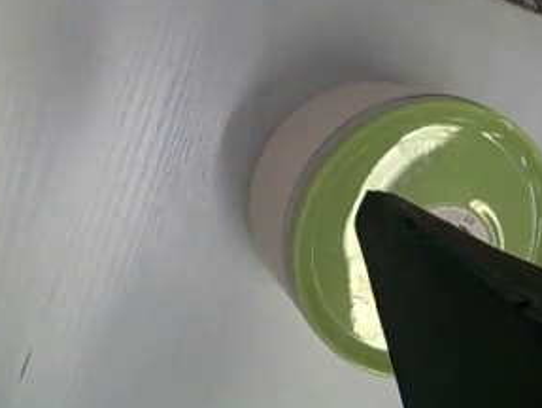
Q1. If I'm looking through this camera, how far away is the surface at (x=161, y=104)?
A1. 32.7 centimeters

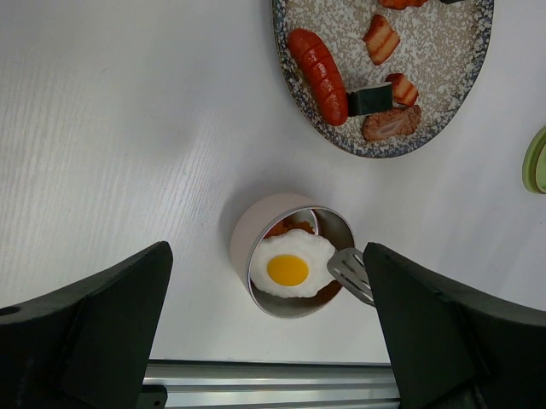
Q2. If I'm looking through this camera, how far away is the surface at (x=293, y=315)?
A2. 32.6 centimeters

